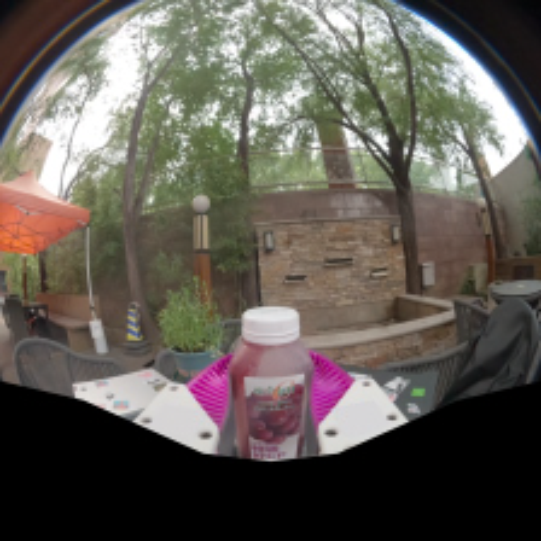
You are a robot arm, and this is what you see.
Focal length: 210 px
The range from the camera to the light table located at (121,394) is 0.34 m.
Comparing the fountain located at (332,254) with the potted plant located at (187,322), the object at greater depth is the fountain.
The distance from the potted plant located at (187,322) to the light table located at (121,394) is 0.28 m.
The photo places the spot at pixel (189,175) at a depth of 2.68 m.
